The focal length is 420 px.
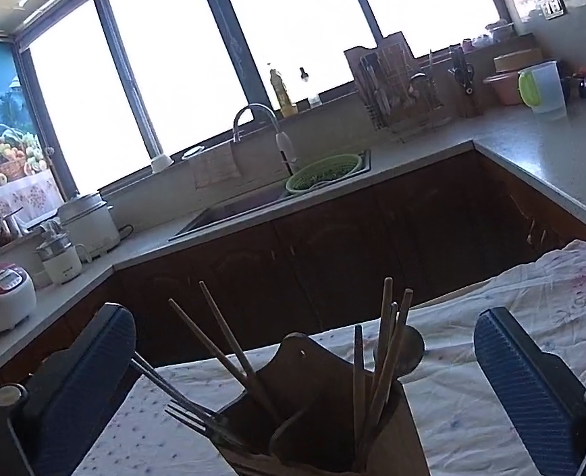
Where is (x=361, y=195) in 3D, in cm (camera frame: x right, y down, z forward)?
(21.8, -13.3, 130.7)

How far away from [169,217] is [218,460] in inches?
68.65

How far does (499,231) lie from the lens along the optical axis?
3.938 ft

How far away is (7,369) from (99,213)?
105.1 centimetres

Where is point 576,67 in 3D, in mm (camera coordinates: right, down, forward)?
(1046, -593, 1174)

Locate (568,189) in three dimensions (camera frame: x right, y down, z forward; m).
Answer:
(0.461, -0.068, 0.583)

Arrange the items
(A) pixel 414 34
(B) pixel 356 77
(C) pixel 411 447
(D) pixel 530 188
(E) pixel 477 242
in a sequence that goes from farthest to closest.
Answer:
1. (A) pixel 414 34
2. (B) pixel 356 77
3. (E) pixel 477 242
4. (D) pixel 530 188
5. (C) pixel 411 447

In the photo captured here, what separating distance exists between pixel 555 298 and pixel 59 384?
534 mm

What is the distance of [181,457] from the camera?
0.466 meters

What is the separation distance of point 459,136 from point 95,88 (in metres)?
1.952

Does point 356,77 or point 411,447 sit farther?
point 356,77

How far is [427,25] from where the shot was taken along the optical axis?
1.699 m

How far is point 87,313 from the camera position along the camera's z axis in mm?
1375

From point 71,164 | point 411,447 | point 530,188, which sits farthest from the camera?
point 71,164

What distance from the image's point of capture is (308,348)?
0.296m

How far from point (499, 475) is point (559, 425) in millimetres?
301

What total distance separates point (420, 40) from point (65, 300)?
6.112 feet

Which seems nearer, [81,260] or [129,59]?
[81,260]

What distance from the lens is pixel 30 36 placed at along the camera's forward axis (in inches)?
78.61

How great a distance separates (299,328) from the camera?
59.80 inches

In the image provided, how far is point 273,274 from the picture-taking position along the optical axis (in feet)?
4.784

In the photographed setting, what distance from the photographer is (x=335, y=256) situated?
1393 millimetres

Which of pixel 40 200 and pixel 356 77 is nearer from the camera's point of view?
pixel 356 77
